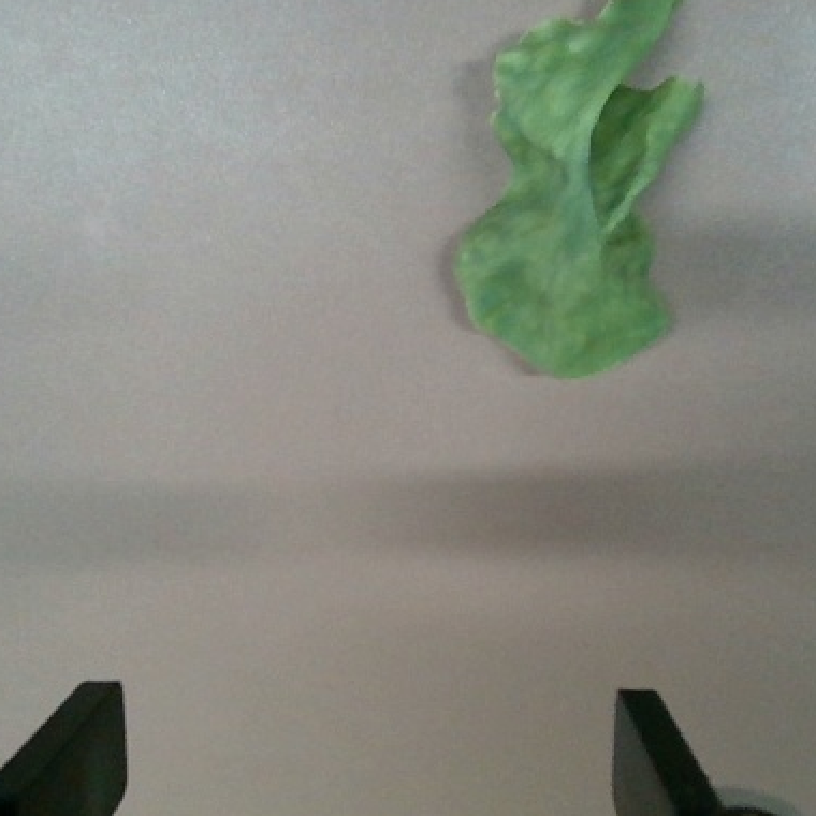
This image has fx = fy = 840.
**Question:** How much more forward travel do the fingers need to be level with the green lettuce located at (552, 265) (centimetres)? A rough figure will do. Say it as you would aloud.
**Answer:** ten centimetres

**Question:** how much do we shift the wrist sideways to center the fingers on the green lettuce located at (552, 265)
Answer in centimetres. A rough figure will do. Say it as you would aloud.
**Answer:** right five centimetres

